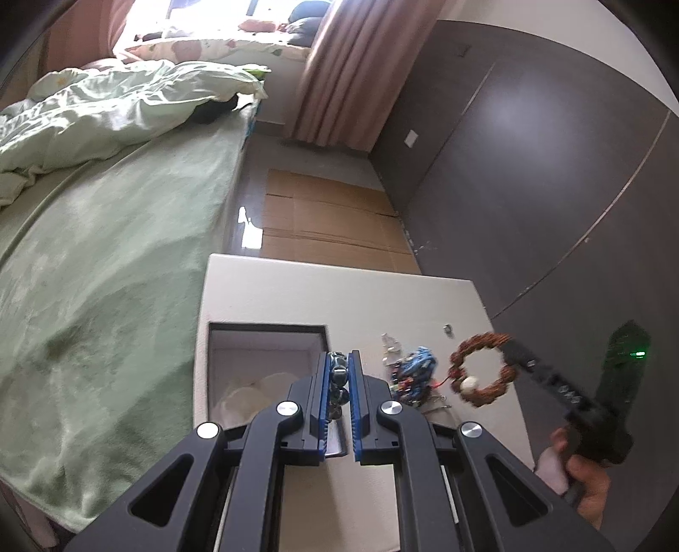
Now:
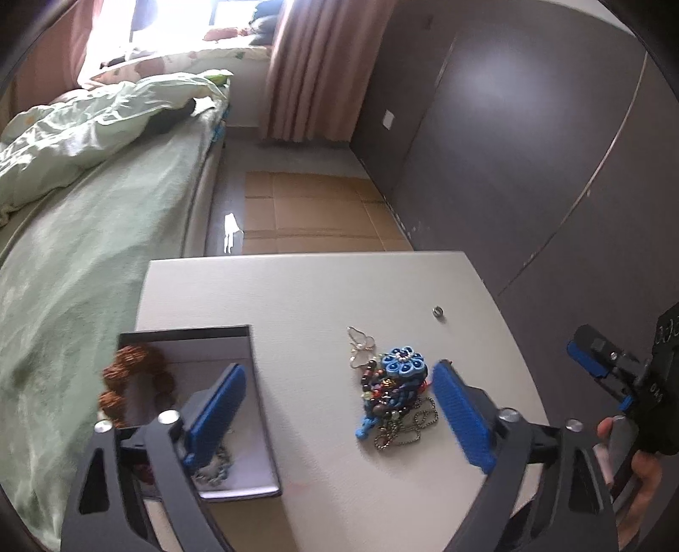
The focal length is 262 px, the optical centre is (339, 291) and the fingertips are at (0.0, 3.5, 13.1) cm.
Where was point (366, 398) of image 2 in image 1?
[395, 389]
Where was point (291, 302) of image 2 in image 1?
[336, 308]
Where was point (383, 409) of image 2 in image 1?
[407, 399]
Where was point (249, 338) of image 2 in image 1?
[324, 336]
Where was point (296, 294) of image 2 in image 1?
[339, 302]
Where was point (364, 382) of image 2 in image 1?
[393, 377]
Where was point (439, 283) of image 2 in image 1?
[451, 306]
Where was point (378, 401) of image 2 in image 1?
[403, 392]
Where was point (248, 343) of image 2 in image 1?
[321, 340]
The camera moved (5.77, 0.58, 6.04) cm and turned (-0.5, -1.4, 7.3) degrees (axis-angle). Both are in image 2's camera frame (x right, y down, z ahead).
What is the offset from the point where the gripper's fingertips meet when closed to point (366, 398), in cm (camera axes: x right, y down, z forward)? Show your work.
Match in image 1: (395, 389)
Lens distortion: too large to triangulate
Estimated depth ≈ 20.6 cm
Right of the camera ≈ 2.3 cm
Down from the camera ≈ 9.1 cm
Offset = (right, down, depth) - fingertips = (2.3, 9.1, 20.6) - (0.0, 3.5, 13.1) = (2.3, 5.6, 7.5) cm
Between the fingers? no
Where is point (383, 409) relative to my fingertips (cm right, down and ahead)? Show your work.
Match in image 1: (407, 399)
Lens distortion: too large to triangulate
Estimated depth ≈ 19.8 cm
Right of the camera ≈ 3.6 cm
Down from the camera ≈ 9.8 cm
Offset = (right, down, depth) - fingertips = (3.6, 9.8, 19.8) - (0.0, 3.5, 13.1) = (3.6, 6.3, 6.7) cm
Between the fingers? no
